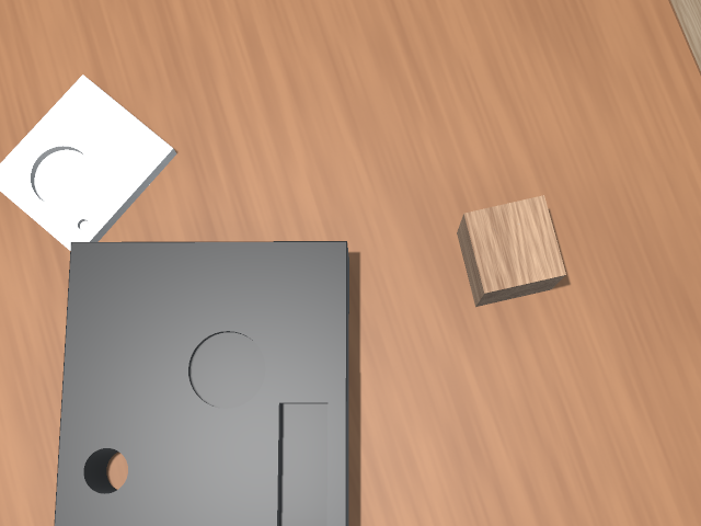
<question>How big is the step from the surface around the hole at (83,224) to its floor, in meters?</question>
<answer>0.004</answer>
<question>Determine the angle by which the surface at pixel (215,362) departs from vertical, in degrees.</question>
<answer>90</answer>
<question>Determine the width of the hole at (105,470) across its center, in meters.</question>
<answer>0.020</answer>
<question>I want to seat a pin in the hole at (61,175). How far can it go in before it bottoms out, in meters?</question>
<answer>0.006</answer>
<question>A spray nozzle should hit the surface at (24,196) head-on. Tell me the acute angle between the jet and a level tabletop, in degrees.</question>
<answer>90</answer>
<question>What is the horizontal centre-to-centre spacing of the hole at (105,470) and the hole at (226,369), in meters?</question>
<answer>0.069</answer>
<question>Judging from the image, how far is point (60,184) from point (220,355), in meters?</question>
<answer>0.130</answer>
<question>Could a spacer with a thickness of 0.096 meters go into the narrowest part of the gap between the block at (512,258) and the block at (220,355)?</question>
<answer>nope</answer>
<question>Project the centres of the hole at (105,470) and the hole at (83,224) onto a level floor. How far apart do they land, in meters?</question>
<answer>0.122</answer>
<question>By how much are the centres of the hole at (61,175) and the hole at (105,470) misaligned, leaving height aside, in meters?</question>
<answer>0.149</answer>
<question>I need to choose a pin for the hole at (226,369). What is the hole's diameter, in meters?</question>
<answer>0.035</answer>
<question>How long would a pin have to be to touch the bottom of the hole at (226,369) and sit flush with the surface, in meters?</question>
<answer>0.005</answer>
